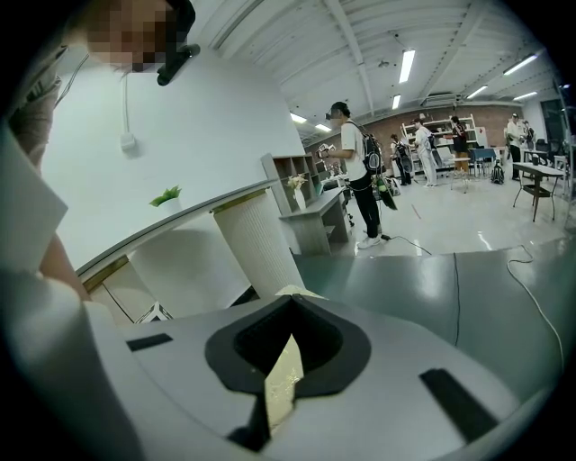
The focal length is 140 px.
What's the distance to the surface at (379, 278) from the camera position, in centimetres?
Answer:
75.5 cm
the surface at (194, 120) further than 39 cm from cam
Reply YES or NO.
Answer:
YES
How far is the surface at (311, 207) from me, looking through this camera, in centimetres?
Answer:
127.8 cm
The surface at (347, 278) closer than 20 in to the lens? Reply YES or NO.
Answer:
NO
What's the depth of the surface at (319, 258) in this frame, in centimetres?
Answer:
120.4 cm
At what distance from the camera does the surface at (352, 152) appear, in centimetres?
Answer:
120.4 cm
